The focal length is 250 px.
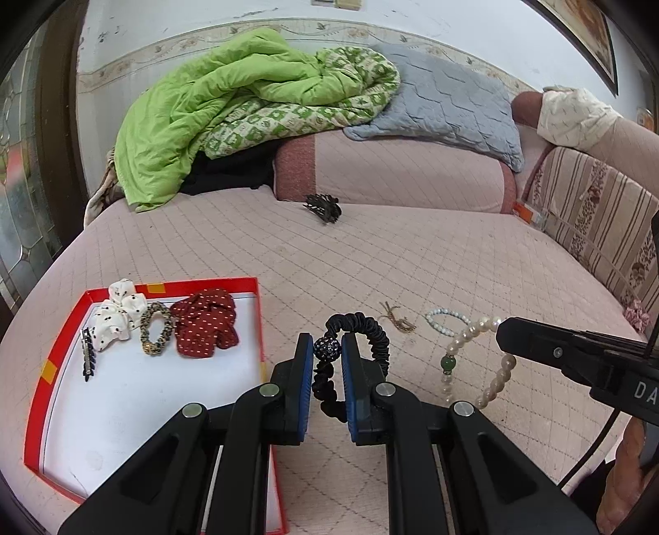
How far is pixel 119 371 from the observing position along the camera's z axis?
17.9 centimetres

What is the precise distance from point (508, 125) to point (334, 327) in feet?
3.193

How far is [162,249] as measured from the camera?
14.93 inches

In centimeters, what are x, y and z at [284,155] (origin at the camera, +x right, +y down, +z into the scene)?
(-10.9, -30.7, 59.0)

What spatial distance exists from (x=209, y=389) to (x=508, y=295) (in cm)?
44.4

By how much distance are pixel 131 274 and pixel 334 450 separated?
38.1cm

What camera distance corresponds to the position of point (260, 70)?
1.538ft

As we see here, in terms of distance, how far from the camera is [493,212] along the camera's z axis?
27.73 inches

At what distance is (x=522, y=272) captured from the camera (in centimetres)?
40.7

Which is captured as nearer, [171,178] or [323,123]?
[171,178]

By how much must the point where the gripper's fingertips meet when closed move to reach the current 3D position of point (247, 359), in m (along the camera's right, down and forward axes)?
(-0.078, 0.046, 0.097)

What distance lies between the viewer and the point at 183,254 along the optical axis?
0.373 metres

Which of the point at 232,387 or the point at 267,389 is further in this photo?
the point at 232,387

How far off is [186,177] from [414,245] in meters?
0.579

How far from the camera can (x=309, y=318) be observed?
0.954 feet

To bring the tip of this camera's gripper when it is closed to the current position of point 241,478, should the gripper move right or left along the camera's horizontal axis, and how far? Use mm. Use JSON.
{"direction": "left", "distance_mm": 20}

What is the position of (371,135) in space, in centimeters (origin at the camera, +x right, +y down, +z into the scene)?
(11.4, -36.3, 57.9)

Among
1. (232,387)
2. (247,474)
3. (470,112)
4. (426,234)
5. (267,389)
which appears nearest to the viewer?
(247,474)

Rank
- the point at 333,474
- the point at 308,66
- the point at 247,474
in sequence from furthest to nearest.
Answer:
the point at 308,66
the point at 333,474
the point at 247,474

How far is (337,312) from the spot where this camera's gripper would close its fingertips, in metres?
0.172

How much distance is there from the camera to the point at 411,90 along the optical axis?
21.35 inches

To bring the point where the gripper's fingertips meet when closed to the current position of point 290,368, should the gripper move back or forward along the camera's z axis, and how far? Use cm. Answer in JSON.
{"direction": "back", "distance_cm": 3.6}

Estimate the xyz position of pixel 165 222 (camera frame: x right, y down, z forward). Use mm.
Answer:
(-342, -113, 449)

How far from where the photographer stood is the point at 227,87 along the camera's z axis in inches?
18.83

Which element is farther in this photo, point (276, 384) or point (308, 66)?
point (308, 66)

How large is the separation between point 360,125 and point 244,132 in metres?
0.303

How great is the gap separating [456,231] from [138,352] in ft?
2.023
